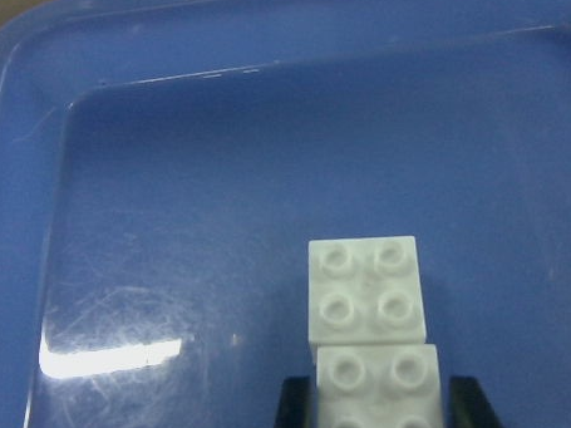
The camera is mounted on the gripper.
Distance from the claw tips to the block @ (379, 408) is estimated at 1.5 centimetres.
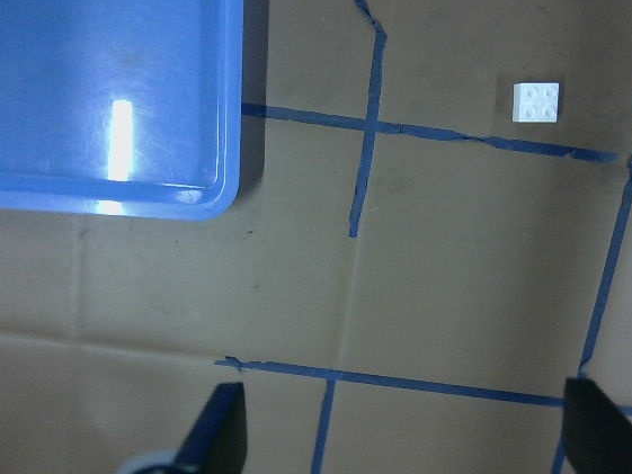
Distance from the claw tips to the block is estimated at 33.3 centimetres.
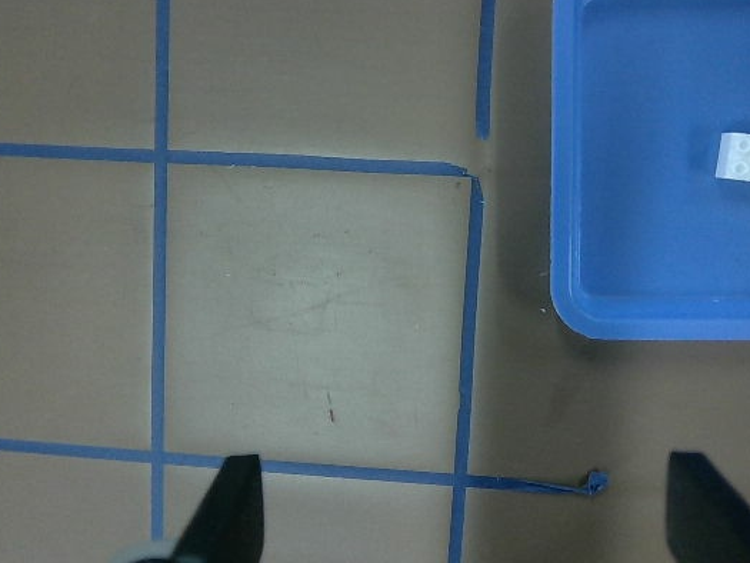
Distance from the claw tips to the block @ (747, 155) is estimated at 37.8 centimetres.
